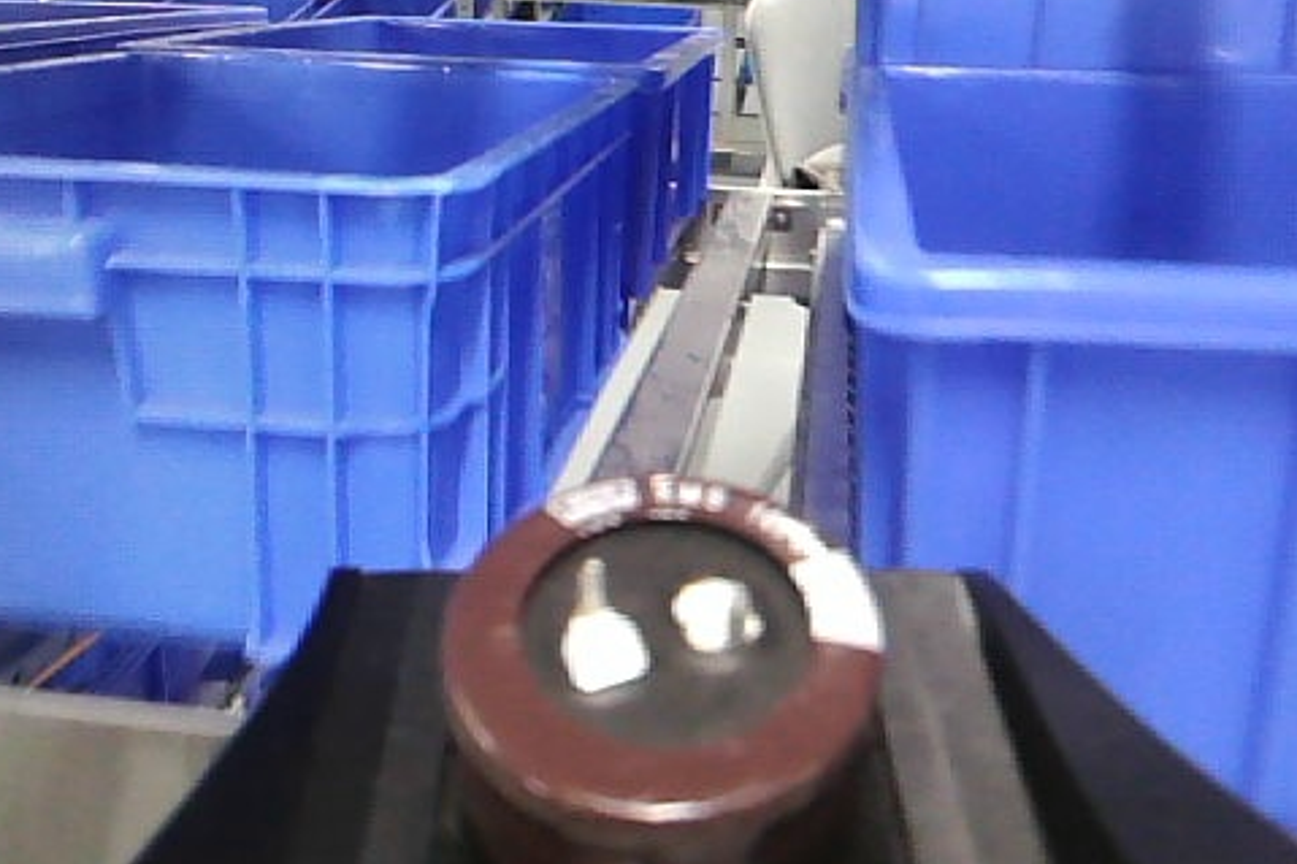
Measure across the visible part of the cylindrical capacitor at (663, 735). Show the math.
Actual span ≈ 2.5 cm
Edge pixels: (456, 735), (867, 735)
Apparent span = 867 - 456 = 411 px
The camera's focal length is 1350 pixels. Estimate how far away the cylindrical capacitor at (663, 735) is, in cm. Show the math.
Depth = focal length · actual span / apparent span = 1350 · 2.5 / 411 = 8.2 cm
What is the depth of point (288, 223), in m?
0.400
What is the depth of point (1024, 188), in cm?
74.7
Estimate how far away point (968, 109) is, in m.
0.745
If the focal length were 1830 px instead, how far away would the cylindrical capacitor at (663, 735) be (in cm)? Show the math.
Depth = focal length · actual span / apparent span = 1830 · 2.5 / 411 = 11.1 cm
